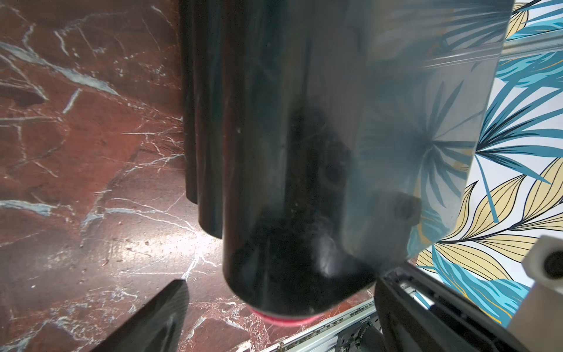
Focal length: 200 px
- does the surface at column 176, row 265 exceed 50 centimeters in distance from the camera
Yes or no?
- no
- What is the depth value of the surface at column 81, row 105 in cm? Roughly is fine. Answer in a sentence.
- The depth of the surface at column 81, row 105 is 16 centimeters.
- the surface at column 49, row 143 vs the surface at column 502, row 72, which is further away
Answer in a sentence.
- Given the surface at column 49, row 143 and the surface at column 502, row 72, the farther one from the lens is the surface at column 502, row 72.
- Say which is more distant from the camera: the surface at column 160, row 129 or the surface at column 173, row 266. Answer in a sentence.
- Of the two, the surface at column 160, row 129 and the surface at column 173, row 266, the farther is the surface at column 173, row 266.
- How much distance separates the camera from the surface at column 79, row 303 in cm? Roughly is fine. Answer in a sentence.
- In this image, the depth of the surface at column 79, row 303 is roughly 19 centimeters.
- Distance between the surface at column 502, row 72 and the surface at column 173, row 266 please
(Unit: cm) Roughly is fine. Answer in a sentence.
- The real-world distance between the surface at column 502, row 72 and the surface at column 173, row 266 is approximately 93 centimeters.
